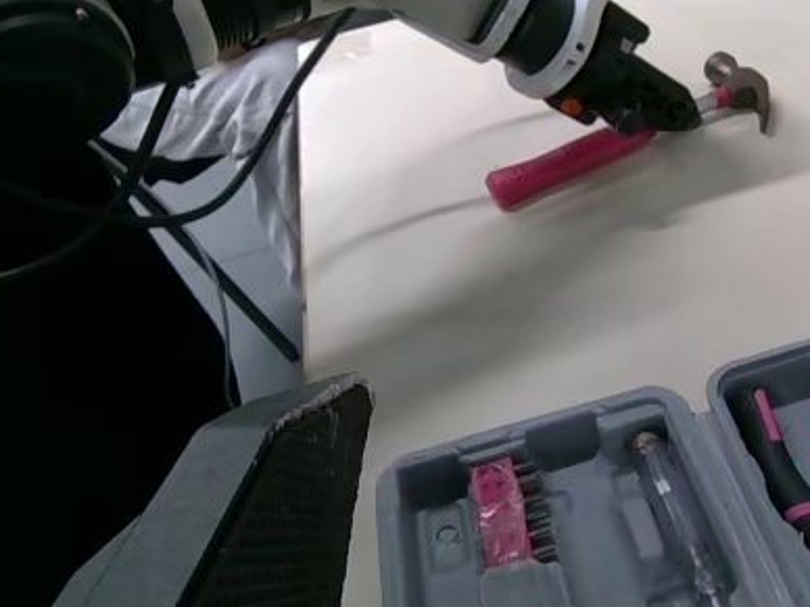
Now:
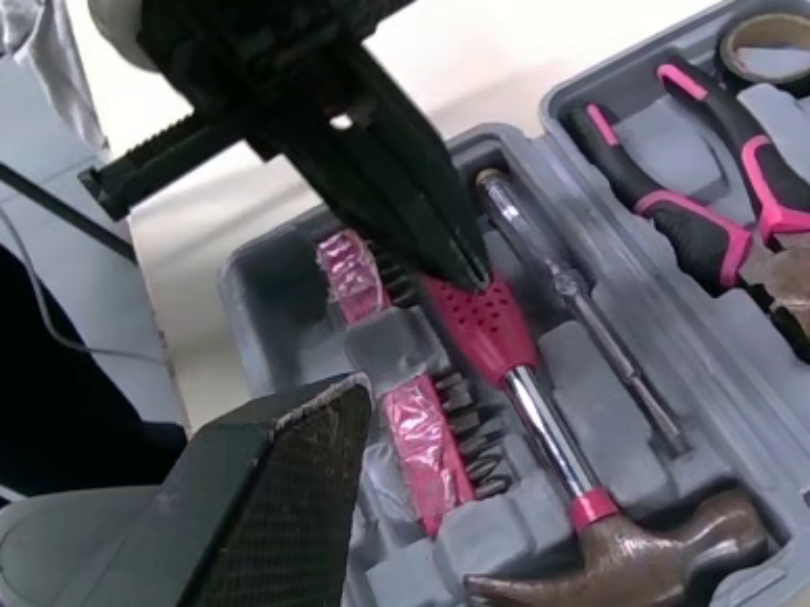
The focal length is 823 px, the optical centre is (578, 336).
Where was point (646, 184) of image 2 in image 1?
[801, 491]
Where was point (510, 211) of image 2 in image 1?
[662, 485]
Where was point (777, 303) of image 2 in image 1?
out of view
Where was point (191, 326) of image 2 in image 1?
hidden
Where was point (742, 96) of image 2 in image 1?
out of view
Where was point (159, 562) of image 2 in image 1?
on the gripper
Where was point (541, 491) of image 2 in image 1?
out of view
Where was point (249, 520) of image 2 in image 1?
on the gripper
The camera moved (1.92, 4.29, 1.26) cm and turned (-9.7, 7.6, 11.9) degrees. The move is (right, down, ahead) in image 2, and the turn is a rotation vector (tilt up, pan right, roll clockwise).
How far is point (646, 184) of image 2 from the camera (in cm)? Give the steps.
In image 1: (801, 491)
Lens distortion: small
Corrected for the turn = (801, 491) rotated by (9.7, -7.6, -11.9) degrees = (697, 312)
Parallax in y = 312 - 184 = 128 px
Pixels from centre = 312 - 336 = -24 px
Depth = (focal length * move down - pixels from centre * move ahead) / parallax = (823 * 4.29 - (-24) * 1.26) / 128 = (3530.67 - (-30.24)) / 128 = 3560.91 / 128 = 27.8 cm
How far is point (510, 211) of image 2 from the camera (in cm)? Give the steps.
In image 1: (662, 485)
Lens distortion: small
Corrected for the turn = (662, 485) rotated by (9.7, -7.6, -11.9) degrees = (567, 336)
Parallax in y = 336 - 211 = 125 px
Pixels from centre = 336 - 336 = 0 px
Depth = (focal length * move down - pixels from centre * move ahead) / parallax = (823 * 4.29 - 0 * 1.26) / 125 = (3530.67 - 0) / 125 = 3530.67 / 125 = 28.2 cm
